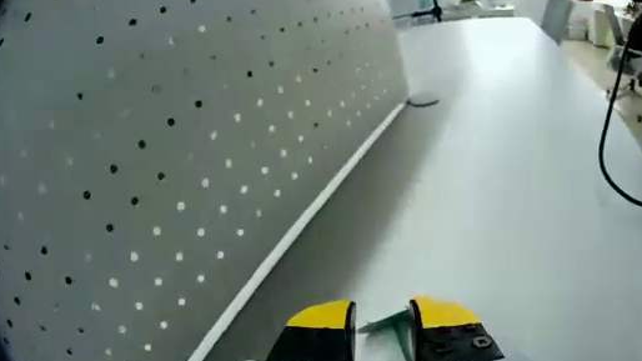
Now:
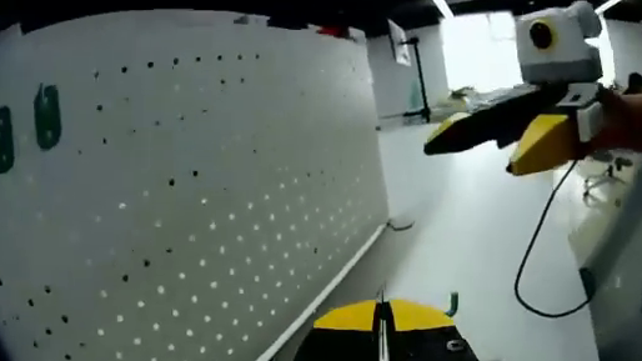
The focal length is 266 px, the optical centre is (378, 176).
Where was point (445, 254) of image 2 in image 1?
[485, 128]
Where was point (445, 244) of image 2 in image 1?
[482, 118]
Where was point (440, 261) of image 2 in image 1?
[480, 136]
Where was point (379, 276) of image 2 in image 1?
[403, 157]
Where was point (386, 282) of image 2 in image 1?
[414, 164]
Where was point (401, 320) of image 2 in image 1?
on the gripper
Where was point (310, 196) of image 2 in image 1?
[303, 50]
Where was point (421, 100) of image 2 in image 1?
[431, 0]
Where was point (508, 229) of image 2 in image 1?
[555, 105]
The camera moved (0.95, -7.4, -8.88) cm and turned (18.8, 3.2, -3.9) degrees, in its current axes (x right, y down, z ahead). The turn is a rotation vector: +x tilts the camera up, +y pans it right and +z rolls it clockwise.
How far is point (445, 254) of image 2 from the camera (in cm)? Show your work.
Same point in image 1: (485, 128)
Lens distortion: too large to triangulate
Estimated depth ~ 42.1 cm
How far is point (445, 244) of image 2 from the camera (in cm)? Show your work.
Same point in image 1: (482, 118)
Lens distortion: too large to triangulate
Estimated depth ~ 44.7 cm
